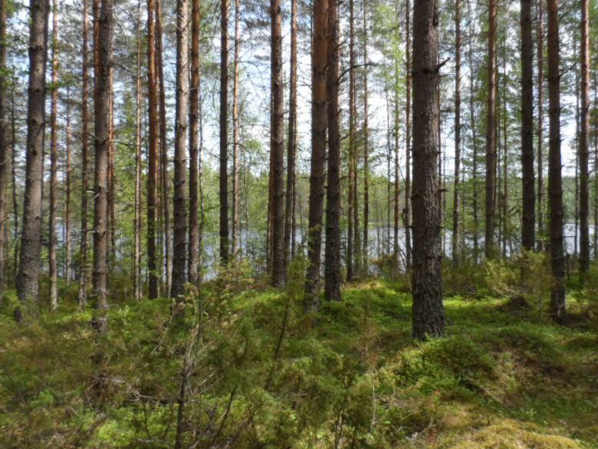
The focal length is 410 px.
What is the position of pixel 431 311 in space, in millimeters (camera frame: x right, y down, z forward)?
(1842, 1187, 5586)

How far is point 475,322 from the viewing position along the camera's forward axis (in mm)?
7729

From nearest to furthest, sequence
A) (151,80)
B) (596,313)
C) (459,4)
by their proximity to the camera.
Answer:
(596,313), (151,80), (459,4)

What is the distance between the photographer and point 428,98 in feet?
17.4

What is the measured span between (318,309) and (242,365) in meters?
5.59

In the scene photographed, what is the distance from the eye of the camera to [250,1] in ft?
44.3

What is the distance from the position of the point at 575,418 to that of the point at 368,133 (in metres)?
13.8

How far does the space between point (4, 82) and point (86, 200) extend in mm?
5505

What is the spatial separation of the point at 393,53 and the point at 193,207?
418 inches

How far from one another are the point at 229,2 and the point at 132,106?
827 cm

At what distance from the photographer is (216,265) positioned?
108 inches

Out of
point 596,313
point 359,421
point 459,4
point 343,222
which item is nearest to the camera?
point 359,421

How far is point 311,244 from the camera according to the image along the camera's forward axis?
870cm

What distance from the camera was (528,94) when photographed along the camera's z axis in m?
8.00

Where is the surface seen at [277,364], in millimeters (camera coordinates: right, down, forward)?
(-123, 843, 2526)

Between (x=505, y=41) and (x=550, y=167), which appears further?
(x=505, y=41)

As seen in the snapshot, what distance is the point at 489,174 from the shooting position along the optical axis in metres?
12.1

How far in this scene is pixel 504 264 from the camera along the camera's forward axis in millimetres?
9147

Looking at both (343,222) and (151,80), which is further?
(343,222)

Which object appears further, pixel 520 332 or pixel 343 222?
pixel 343 222

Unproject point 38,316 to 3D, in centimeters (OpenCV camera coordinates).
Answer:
(-257, 90, 421)

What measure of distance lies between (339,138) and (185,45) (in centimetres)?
368

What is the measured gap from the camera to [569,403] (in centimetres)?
464
